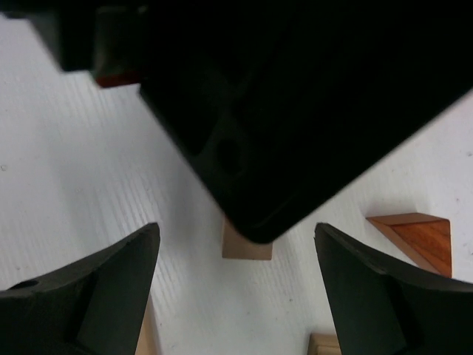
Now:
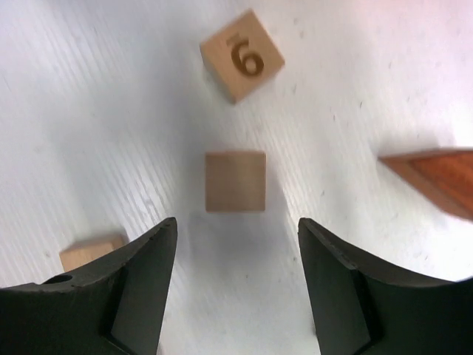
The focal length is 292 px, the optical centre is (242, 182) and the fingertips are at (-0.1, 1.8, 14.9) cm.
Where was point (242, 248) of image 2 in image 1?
[245, 289]
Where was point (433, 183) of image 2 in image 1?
[409, 244]
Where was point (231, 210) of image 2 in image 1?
[242, 258]
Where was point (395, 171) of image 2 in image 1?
[380, 230]
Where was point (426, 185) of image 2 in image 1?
[404, 245]
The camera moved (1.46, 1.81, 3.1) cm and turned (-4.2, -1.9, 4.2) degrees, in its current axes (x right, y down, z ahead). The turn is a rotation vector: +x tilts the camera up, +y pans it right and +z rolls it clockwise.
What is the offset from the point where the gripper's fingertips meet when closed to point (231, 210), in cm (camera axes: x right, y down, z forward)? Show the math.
In image 1: (242, 258)
Lens distortion: small
Without the rotation = (242, 258) rotated by (4.2, 1.9, -4.2) degrees = (256, 235)
Shift in x = 256 - 231 = 25 px
Pixels from centre = 256 - 242 = 14 px
Depth = (focal length * move right - pixels from centre * move ahead) / shift = (292 * 1.46 - 14 * 3.1) / 25 = (426.32 - 43.4) / 25 = 382.92 / 25 = 15.3 cm
Right of the camera = (x - centre x) * depth / focal length = (231 - 242) * 15.3 / 292 = -0.6 cm
Down from the camera = (y - centre y) * depth / focal length = (210 - 182) * 15.3 / 292 = 1.5 cm
Offset = (right, down, depth) - fingertips = (-0.6, 1.5, 15.3) - (-0.1, 1.8, 14.9) = (-0.5, -0.3, 0.4) cm
Is that point where the fingertips would close? yes
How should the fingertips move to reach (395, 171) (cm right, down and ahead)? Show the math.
In image 1: (380, 230)
Lens distortion: small
Without the rotation = (380, 230) rotated by (4.2, 1.9, -4.2) degrees = (393, 198)
Shift in y = 198 - 171 = 27 px
Pixels from centre = 198 - 182 = 16 px
Depth = (focal length * move down - pixels from centre * move ahead) / shift = (292 * 1.81 - 16 * 3.1) / 27 = (528.52 - 49.6) / 27 = 478.92 / 27 = 17.7 cm
Right of the camera = (x - centre x) * depth / focal length = (395 - 242) * 17.7 / 292 = 9.3 cm
Down from the camera = (y - centre y) * depth / focal length = (171 - 182) * 17.7 / 292 = -0.7 cm
Offset = (right, down, depth) - fingertips = (9.3, -0.7, 17.7) - (-0.1, 1.8, 14.9) = (9.4, -2.5, 2.8) cm
Is that point where the fingertips would close? no
